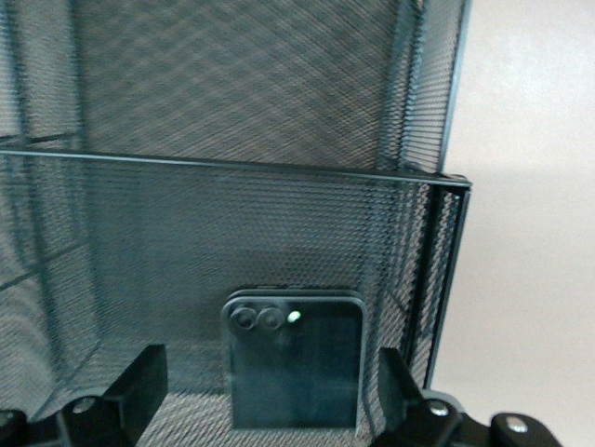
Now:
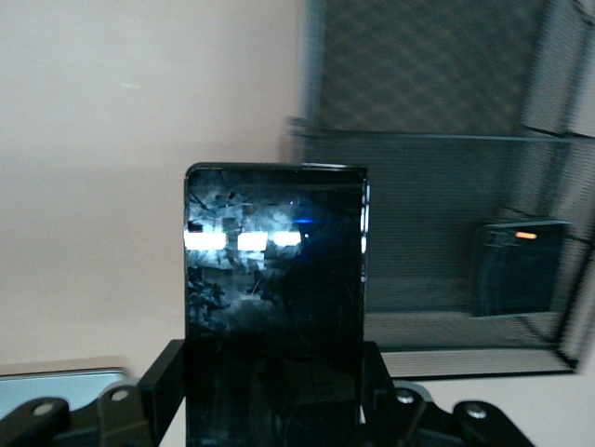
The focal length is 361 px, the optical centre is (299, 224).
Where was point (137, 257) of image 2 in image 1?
out of view
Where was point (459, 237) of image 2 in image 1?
hidden
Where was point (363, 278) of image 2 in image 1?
moved
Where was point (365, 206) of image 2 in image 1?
moved
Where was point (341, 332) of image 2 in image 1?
moved
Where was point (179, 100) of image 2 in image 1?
out of view
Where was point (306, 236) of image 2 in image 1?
out of view
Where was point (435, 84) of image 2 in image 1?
[260, 97]
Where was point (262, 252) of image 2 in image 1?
out of view
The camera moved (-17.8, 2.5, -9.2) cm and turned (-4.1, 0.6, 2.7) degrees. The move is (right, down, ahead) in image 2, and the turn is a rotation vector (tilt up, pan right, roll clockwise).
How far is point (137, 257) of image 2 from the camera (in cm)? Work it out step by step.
Match in image 1: out of view, so can't triangulate
Estimated depth ~ 40.7 cm
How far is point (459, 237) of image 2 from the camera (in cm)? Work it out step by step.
Match in image 1: hidden, so can't triangulate
Estimated depth ~ 42.3 cm
